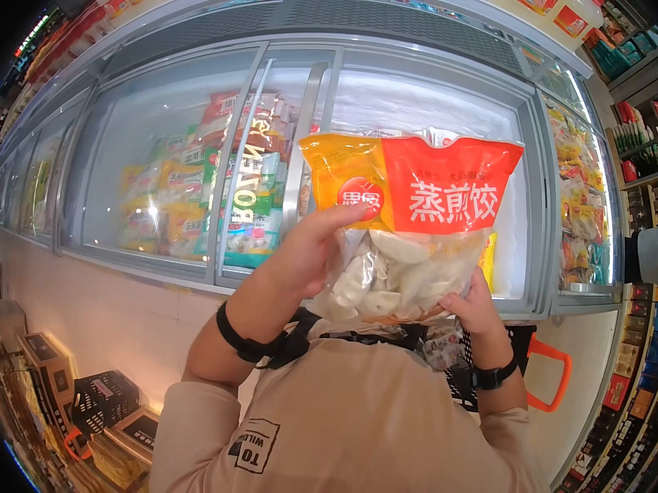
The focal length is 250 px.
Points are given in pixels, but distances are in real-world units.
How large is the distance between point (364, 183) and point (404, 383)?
9.34 inches

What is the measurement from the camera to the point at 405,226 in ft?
0.771

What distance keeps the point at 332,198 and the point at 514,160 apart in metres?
0.200

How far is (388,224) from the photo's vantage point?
24.4 cm

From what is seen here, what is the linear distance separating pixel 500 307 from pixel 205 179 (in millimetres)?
967

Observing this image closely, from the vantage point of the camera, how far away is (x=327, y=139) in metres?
0.231

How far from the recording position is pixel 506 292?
61.4 centimetres

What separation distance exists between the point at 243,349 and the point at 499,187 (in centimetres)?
34.3

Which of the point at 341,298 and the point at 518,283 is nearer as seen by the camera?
the point at 341,298

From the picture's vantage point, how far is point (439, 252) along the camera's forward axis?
230 mm

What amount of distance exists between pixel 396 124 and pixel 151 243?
1013 millimetres

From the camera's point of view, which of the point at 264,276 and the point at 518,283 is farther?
the point at 518,283

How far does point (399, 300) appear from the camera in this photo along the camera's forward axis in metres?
0.257

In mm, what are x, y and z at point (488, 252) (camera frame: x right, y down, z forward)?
(520, 18, 713)

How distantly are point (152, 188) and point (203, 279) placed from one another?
1.729 ft

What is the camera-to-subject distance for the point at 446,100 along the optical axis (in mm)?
660

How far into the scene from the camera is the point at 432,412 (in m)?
0.222

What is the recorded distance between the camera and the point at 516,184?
602 mm

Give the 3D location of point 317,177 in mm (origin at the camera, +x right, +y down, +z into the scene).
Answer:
(-12, -68, 245)

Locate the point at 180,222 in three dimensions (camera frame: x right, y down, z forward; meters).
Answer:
(-0.555, -0.092, 0.831)
